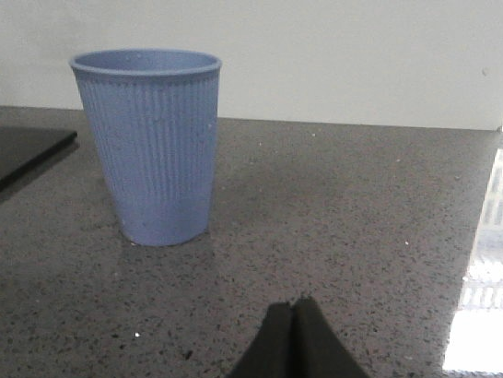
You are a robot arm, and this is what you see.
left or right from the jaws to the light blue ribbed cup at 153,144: Left.
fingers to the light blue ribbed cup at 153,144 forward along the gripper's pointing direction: 5.6 in.
